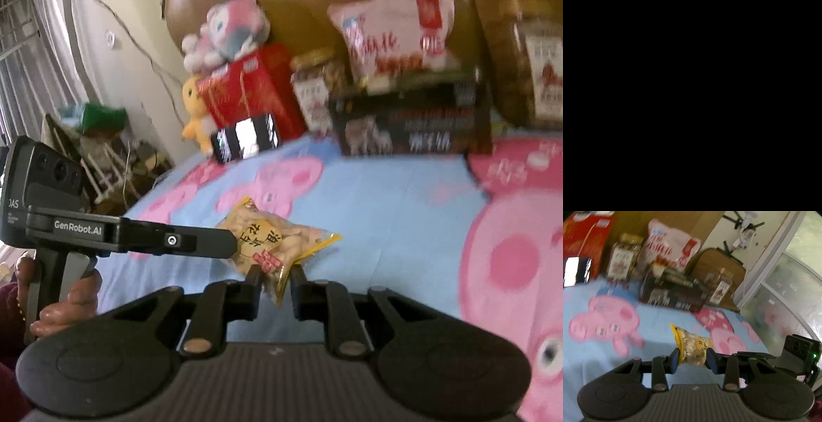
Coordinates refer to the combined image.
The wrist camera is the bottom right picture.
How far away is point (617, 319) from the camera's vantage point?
8.39 inches

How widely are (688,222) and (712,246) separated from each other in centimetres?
17.6

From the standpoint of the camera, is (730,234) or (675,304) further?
(730,234)

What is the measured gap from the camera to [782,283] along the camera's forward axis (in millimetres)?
555

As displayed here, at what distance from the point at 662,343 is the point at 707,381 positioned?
4.62 inches

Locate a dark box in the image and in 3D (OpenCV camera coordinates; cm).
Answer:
(673, 295), at (-6.1, -7.3, 32.0)

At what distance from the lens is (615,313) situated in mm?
219

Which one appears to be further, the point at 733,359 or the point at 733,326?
the point at 733,326

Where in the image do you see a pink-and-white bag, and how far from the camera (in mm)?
(671, 248), 370 mm

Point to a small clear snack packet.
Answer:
(692, 349)

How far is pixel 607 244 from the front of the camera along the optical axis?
25.1cm

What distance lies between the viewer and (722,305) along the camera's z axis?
23.22 inches

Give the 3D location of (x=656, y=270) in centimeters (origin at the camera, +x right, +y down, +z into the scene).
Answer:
(-11.2, -15.0, 31.1)

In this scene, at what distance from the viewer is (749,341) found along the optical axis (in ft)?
1.522

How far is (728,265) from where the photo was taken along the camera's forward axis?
584 millimetres

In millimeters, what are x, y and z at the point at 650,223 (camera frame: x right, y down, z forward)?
(-160, -348, 296)

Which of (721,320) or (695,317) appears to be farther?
(721,320)

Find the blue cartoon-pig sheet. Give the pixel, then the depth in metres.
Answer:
(653, 321), 0.268 metres

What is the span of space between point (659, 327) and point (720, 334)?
0.660 feet

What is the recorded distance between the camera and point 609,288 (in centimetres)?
26.7

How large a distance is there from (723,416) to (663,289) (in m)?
0.299
